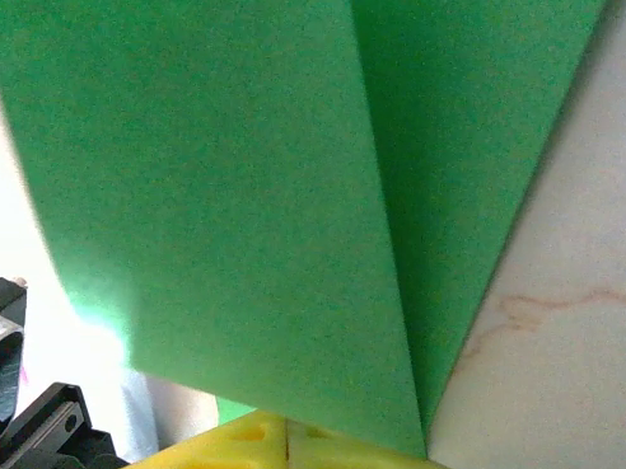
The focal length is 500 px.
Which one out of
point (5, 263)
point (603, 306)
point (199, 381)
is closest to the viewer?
point (603, 306)

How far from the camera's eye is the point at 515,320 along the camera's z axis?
54 millimetres

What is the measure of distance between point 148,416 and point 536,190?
177 millimetres

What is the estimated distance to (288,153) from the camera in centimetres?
5.2

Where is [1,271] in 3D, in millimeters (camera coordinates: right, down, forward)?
(-283, 33, 434)

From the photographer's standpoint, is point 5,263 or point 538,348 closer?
point 538,348

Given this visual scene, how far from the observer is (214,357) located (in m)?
0.065

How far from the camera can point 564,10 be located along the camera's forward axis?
41mm

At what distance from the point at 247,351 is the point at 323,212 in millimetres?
22

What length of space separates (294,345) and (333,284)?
1.0 centimetres

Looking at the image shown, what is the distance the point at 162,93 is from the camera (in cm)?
5.0

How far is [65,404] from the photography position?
174mm

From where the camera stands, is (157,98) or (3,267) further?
(3,267)

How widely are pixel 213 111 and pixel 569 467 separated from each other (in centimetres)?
5.3

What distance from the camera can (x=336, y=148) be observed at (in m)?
0.052

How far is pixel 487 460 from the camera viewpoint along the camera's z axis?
6.2 centimetres

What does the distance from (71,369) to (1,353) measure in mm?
206

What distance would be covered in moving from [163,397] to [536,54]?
0.159 m

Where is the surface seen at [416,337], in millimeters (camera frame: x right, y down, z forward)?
(13, 13, 62)

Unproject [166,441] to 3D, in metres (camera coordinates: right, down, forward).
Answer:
(-0.054, 0.076, 0.178)

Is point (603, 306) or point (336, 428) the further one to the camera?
point (336, 428)

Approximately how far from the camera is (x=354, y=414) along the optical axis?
6.6 cm

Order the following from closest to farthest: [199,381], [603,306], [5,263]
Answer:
1. [603,306]
2. [199,381]
3. [5,263]
